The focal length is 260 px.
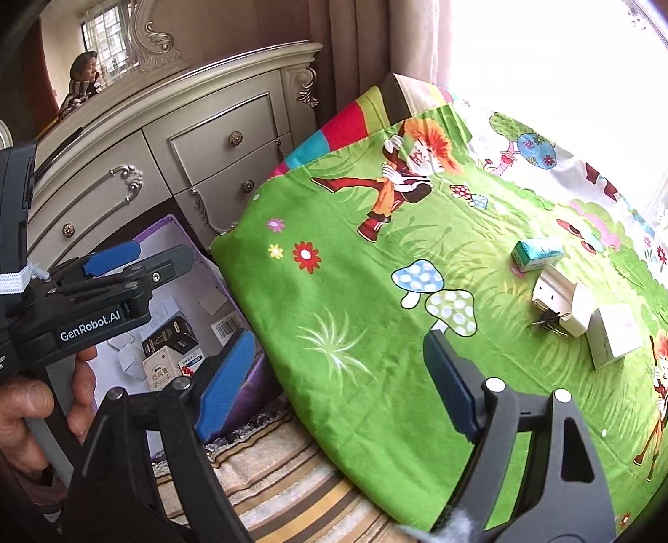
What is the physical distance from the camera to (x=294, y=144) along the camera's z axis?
52.6 cm

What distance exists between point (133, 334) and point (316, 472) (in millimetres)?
395

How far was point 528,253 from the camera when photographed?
234 millimetres

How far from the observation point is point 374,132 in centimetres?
34.4

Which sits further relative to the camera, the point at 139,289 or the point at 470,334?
the point at 470,334

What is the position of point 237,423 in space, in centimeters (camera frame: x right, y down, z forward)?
(-9.6, 15.1, 21.2)

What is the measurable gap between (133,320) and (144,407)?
47 millimetres

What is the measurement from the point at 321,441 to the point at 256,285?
15.2 centimetres

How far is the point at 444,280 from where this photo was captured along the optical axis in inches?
9.92

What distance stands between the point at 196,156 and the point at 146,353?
33.3cm

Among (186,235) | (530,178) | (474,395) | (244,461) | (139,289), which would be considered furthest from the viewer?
(530,178)

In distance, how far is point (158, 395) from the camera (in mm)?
66

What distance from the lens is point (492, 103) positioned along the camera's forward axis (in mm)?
420

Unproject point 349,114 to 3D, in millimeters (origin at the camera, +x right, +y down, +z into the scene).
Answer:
(21, -220, 315)

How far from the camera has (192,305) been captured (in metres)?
0.38

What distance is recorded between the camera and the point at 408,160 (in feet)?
1.19

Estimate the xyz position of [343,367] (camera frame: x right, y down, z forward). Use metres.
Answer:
(0.007, 0.080, 0.207)

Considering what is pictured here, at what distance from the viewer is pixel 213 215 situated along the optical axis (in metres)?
0.48

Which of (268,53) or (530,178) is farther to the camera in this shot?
(530,178)

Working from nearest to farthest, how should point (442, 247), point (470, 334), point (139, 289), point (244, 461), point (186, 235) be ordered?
point (139, 289), point (244, 461), point (470, 334), point (442, 247), point (186, 235)

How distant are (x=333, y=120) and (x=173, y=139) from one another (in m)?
0.27

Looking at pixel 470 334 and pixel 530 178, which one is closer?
pixel 470 334

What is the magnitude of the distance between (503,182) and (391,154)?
0.21 metres
